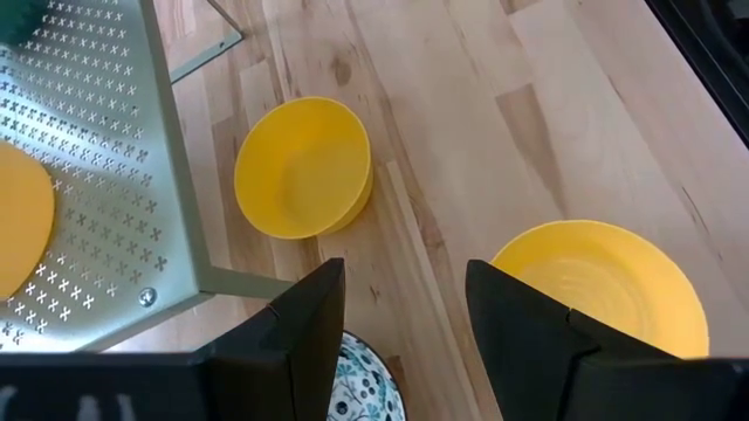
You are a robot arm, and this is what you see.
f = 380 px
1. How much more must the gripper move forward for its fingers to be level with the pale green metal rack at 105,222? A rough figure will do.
Approx. 9cm.
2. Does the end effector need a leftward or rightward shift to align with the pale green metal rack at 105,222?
I'd say left.
